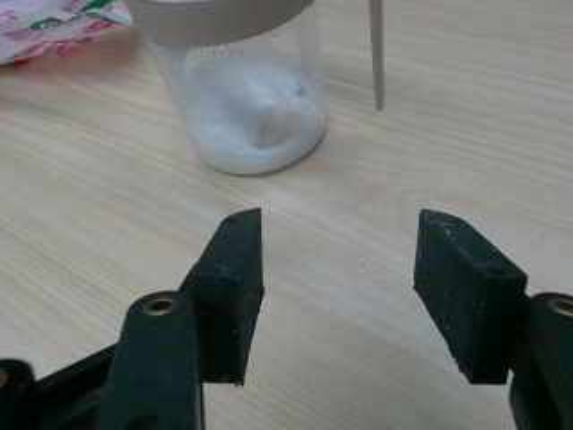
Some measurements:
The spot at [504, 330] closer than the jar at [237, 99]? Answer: yes
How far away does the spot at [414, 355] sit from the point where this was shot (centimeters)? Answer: 14.4 centimeters
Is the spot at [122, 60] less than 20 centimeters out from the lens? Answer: no
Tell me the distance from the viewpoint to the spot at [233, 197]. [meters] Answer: 0.203 meters
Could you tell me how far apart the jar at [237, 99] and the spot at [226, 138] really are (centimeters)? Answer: 2.4 centimeters
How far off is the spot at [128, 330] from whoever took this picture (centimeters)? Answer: 6.3 centimeters
